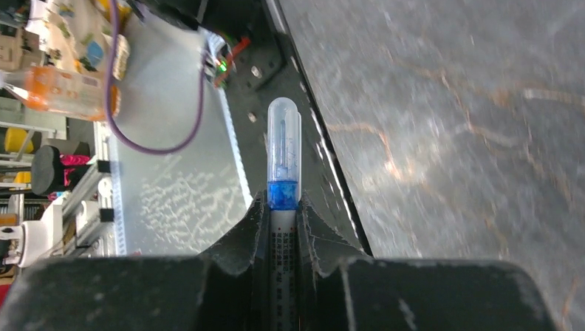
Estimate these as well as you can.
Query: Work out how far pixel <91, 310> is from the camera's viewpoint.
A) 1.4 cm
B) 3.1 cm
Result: B
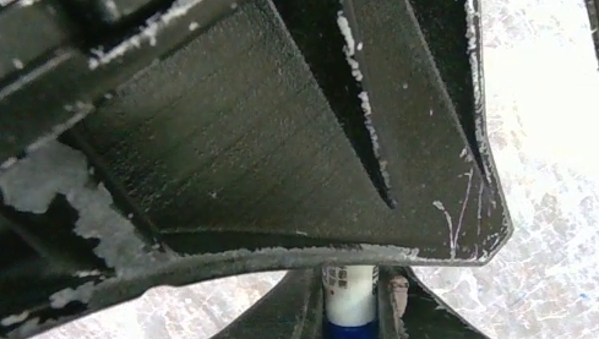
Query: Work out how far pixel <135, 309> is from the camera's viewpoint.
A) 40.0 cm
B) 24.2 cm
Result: A
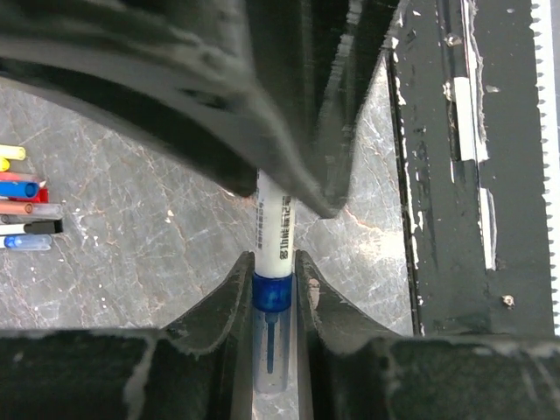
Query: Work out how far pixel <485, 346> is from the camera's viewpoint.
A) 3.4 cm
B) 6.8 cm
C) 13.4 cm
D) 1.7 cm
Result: A
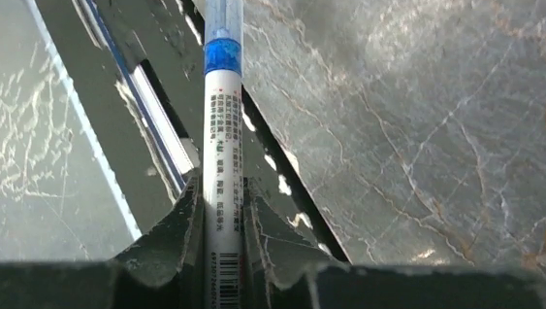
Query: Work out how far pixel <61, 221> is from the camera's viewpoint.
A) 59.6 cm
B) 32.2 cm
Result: B
